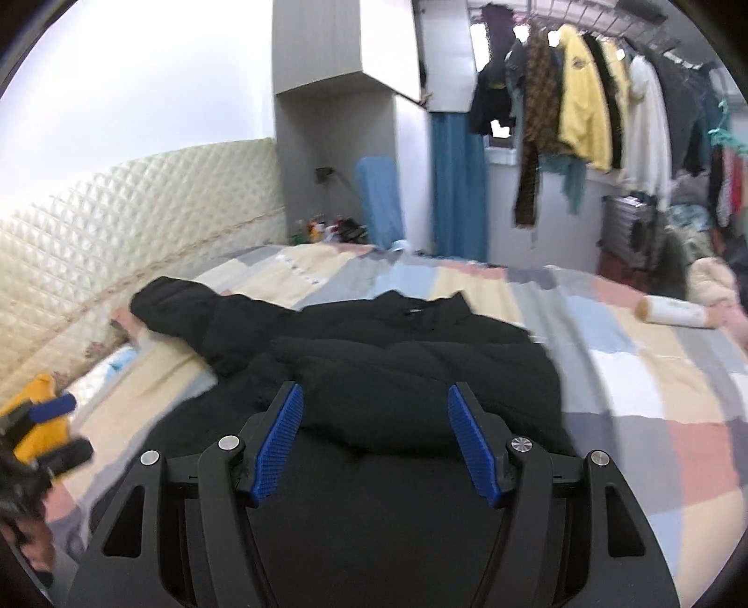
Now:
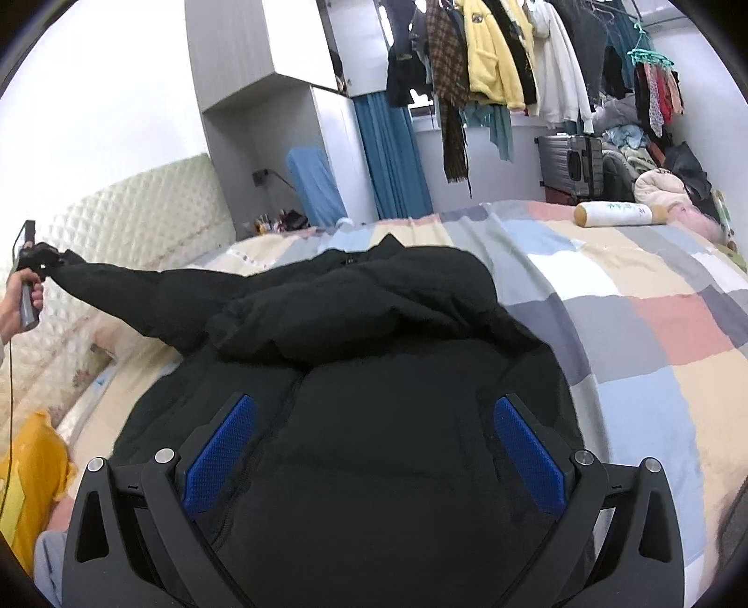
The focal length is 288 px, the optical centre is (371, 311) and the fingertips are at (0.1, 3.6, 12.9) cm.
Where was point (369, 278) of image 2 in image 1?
[449, 374]
